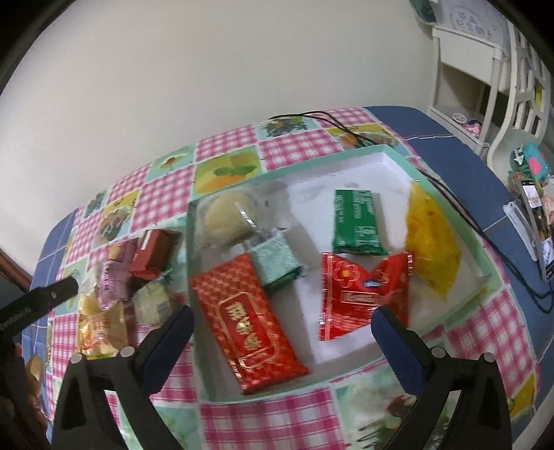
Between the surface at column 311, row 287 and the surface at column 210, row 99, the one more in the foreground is the surface at column 311, row 287.
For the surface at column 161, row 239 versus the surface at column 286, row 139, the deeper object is the surface at column 286, row 139.
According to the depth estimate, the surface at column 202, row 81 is 309 mm from the camera.
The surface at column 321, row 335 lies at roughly 164 mm from the camera.
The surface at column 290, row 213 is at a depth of 248 mm.
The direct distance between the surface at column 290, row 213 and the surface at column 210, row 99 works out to 313 mm.
